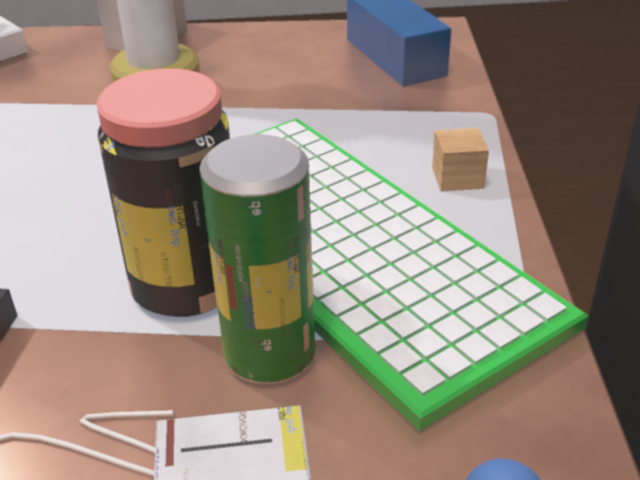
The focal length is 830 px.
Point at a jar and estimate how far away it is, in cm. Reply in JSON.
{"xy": [162, 184], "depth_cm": 44.4}
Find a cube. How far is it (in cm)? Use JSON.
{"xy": [459, 159], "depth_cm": 59.8}
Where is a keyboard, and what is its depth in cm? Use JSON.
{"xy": [416, 290], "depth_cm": 49.9}
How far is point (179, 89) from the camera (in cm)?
45.5
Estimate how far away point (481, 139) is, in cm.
60.8
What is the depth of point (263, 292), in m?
0.418
